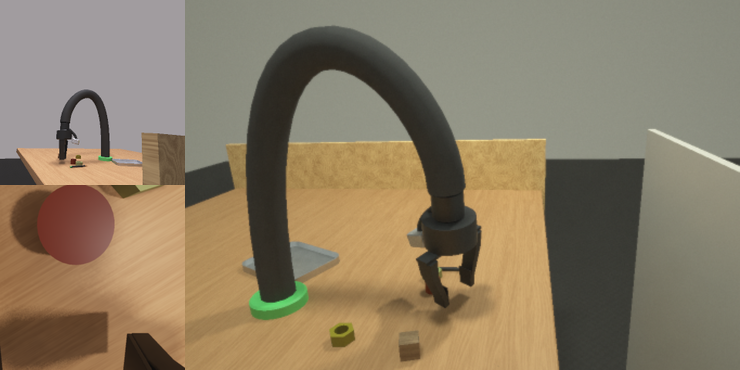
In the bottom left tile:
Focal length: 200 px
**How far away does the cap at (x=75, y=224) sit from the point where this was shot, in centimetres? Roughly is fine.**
7cm

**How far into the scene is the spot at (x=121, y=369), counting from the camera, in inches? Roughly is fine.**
5in

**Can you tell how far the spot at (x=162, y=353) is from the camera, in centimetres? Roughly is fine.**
7cm

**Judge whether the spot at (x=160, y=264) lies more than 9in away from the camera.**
no

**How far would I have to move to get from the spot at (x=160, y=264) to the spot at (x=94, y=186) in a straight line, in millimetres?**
51mm

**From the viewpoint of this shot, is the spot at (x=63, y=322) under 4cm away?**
no

